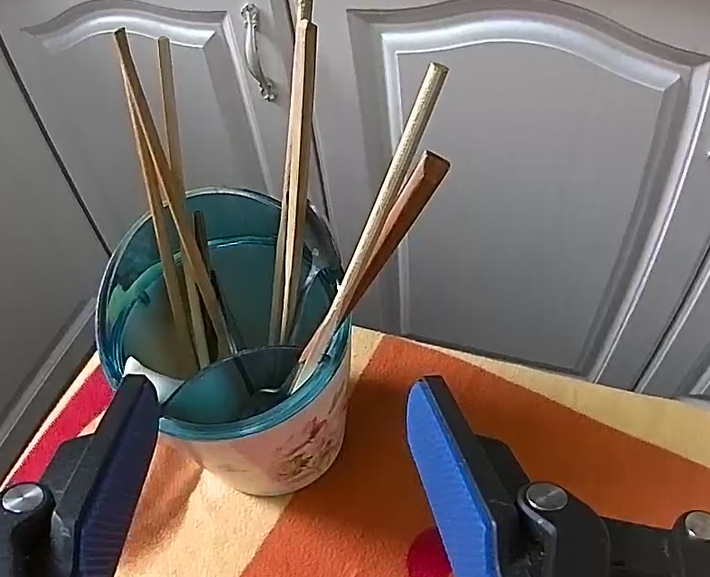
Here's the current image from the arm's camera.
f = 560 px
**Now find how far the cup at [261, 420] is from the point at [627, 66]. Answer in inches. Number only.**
16

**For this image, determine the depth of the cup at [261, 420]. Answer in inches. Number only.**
9

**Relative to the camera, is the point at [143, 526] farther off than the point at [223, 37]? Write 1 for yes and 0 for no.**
0

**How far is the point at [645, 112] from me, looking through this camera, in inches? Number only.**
17

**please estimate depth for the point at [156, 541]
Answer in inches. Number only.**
12

